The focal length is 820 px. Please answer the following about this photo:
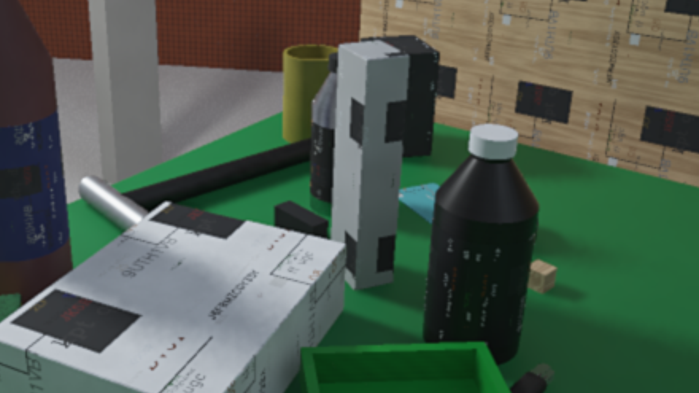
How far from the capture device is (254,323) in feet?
1.717

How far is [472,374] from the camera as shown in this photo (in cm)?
57.7

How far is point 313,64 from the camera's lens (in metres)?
0.908

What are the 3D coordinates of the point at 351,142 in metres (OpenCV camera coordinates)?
(0.001, -0.042, 0.635)

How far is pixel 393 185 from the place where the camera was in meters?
0.649

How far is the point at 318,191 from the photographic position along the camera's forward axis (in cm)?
78.6

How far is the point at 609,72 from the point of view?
1017mm

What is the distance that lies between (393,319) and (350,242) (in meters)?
0.069

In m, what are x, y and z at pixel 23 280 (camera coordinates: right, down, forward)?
(-0.253, 0.066, 0.616)

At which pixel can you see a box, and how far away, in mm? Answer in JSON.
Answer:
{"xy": [170, 341], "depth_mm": 500}

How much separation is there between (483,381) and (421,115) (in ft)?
1.358

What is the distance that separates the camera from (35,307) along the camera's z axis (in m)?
0.522

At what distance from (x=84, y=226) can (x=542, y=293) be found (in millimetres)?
406

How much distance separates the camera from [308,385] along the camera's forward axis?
52.1cm

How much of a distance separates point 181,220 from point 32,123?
0.140 metres
